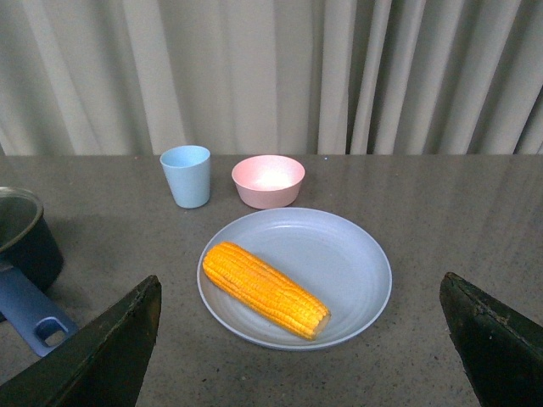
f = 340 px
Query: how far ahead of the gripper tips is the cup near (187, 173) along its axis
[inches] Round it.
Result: 16 inches
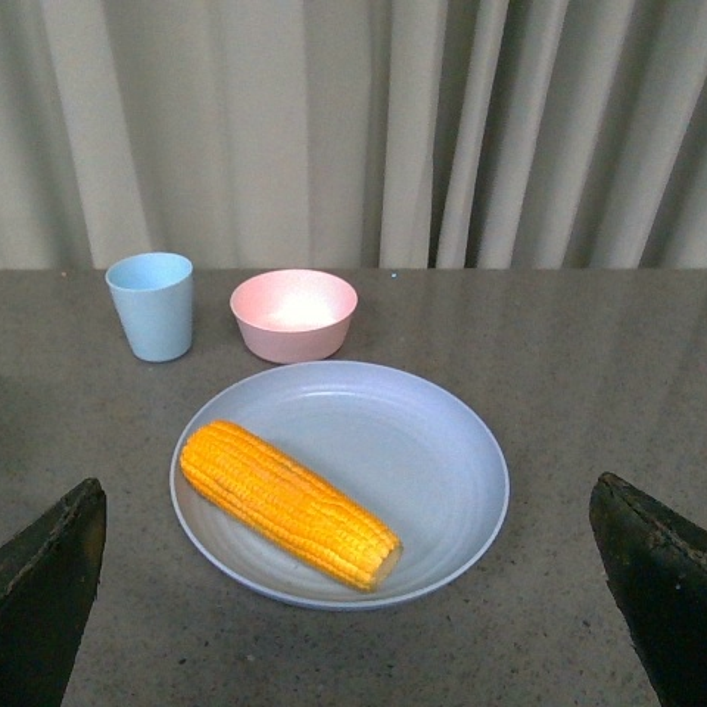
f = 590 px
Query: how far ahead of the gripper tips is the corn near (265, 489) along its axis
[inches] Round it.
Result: 8 inches
